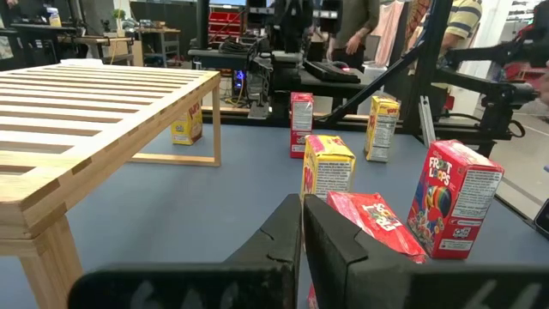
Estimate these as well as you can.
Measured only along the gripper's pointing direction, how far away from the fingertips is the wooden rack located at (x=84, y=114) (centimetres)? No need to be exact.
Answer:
For the fingertips to be even with the wooden rack located at (x=84, y=114), the arm must advance 11 cm.
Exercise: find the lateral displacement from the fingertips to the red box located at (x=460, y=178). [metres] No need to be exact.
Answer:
To line the gripper up with the red box located at (x=460, y=178), it needs to move 0.18 m right.
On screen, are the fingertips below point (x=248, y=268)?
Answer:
No.
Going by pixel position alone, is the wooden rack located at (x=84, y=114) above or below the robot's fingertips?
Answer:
In the picture, the wooden rack located at (x=84, y=114) is above the robot's fingertips.
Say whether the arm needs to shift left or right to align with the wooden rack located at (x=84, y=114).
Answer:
From the hand's current position, the wooden rack located at (x=84, y=114) is to the left.
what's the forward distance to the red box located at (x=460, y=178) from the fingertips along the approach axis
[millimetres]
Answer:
Depth-wise, along the approach, the red box located at (x=460, y=178) lies in front of the fingers by 167 mm.
